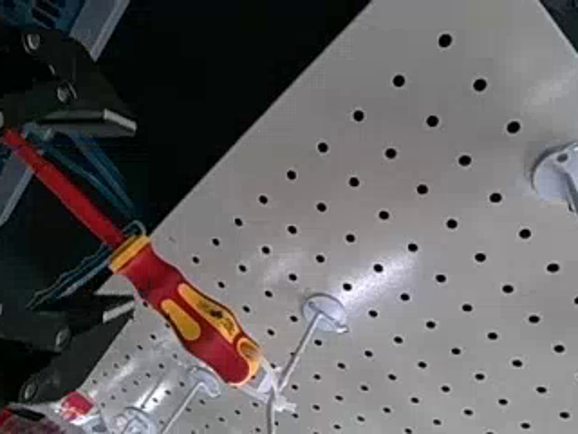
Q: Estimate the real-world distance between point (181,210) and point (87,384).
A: 30.3 cm
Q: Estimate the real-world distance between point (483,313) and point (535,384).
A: 7.1 cm
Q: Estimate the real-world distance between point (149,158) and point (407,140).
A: 20.1 cm
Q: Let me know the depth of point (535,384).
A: 26.9 cm
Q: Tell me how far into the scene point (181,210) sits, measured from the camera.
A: 29.9 cm
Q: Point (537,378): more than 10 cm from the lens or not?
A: yes
